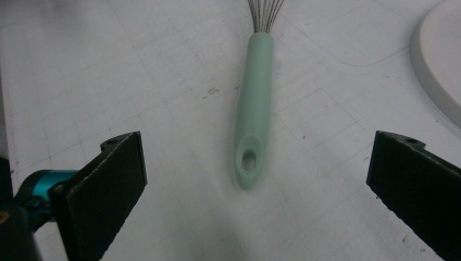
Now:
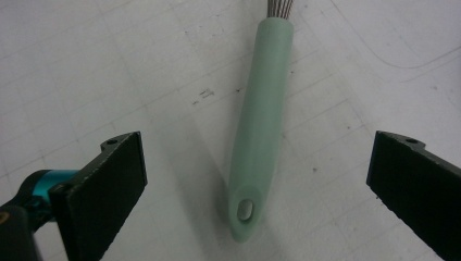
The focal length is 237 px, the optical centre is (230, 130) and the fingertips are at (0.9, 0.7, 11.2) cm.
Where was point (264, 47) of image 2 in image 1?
[253, 50]
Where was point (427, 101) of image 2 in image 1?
[384, 85]
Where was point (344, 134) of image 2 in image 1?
[323, 110]
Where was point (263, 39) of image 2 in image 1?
[252, 46]
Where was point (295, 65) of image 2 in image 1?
[278, 69]
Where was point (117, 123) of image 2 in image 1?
[143, 115]
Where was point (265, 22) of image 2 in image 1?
[253, 36]
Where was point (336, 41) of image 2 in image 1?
[307, 53]
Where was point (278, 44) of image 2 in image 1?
[263, 47]
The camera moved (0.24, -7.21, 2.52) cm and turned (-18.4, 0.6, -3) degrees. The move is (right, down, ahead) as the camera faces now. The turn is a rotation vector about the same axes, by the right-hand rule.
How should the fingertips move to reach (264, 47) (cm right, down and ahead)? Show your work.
In image 1: (253, 50)
Lens distortion: small
Corrected for the turn = (253, 50) rotated by (18.4, -0.6, 3) degrees = (262, -47)
Parallax in y = -47 - 47 = -94 px
Pixels from centre = -47 - 130 = -177 px
Depth = (focal length × move down - pixels from centre × move ahead) / parallax = (237 × (-7.21) - (-177) × 2.52) / (-94) = (-1708.77 - (-446.04)) / (-94) = -1262.73 / (-94) = 13.4 cm
Right of the camera = (x - centre x) × depth / focal length = (264 - 230) × 13.4 / 237 = 1.9 cm
Down from the camera = (y - centre y) × depth / focal length = (47 - 130) × 13.4 / 237 = -4.7 cm
From the fingertips = (right, down, depth) - fingertips = (1.9, -4.7, 13.4) - (0.9, 0.7, 11.2) = (1.0, -5.4, 2.2) cm
Between the fingers? no
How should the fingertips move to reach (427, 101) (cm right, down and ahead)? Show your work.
In image 1: (384, 85)
Lens distortion: small
Corrected for the turn = (384, 85) rotated by (18.4, -0.6, 3) degrees = (403, 8)
Parallax in y = 8 - 101 = -93 px
Pixels from centre = 8 - 130 = -122 px
Depth = (focal length × move down - pixels from centre × move ahead) / parallax = (237 × (-7.21) - (-122) × 2.52) / (-93) = (-1708.77 - (-307.44)) / (-93) = -1401.33 / (-93) = 15.1 cm
Right of the camera ≈ 12.7 cm
Down from the camera ≈ -1.8 cm
From the fingertips = (right, down, depth) - fingertips = (12.7, -1.8, 15.1) - (0.9, 0.7, 11.2) = (11.8, -2.5, 3.9) cm
Between the fingers? no
